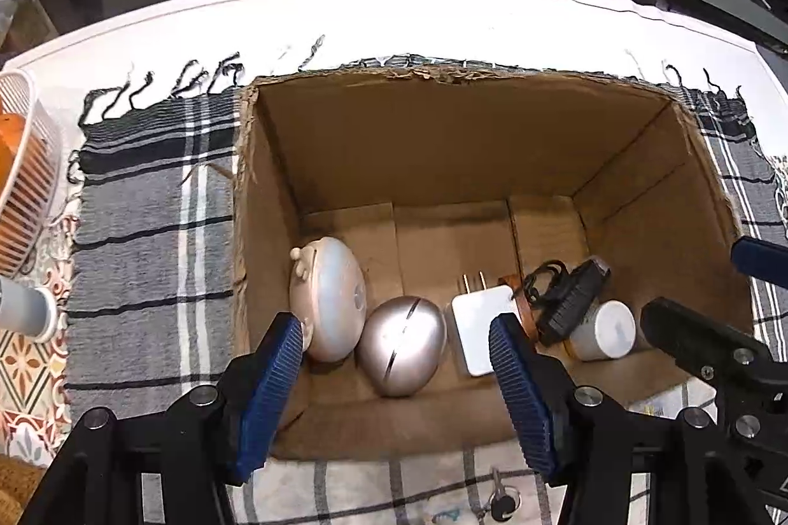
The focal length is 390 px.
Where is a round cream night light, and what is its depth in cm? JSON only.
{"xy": [328, 305], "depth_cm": 19.1}
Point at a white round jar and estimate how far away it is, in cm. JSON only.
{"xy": [607, 331], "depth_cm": 22.7}
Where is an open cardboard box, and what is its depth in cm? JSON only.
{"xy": [464, 133], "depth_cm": 20.7}
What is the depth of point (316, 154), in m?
0.209
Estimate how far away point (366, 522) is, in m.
0.213
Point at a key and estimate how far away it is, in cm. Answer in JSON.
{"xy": [499, 499], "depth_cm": 22.0}
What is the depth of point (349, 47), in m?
0.367
